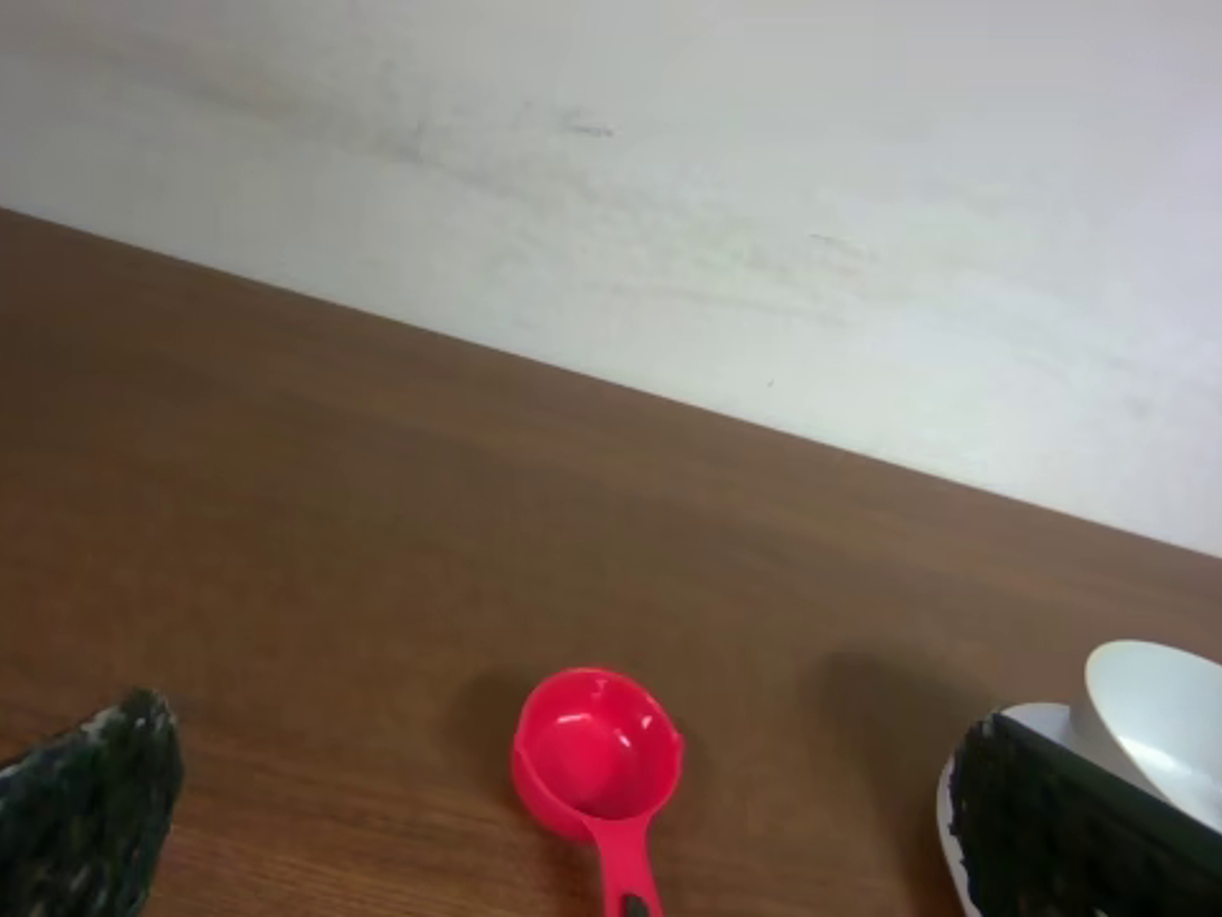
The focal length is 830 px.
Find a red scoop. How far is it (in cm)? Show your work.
Location: (594, 742)
Endpoints: (516, 781), (665, 801)
Span in pixels = √((665 − 516)² + (801 − 781)²) = 150 px
Actual span ≈ 5.2 cm
Distance from the camera = focal length × actual span / span in pixels = 830 × 5.2 / 150 = 28.8 cm
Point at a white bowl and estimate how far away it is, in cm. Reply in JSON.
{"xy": [1177, 724], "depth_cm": 33.4}
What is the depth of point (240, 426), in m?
0.45
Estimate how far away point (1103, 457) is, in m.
0.63
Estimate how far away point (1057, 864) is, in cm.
7.9
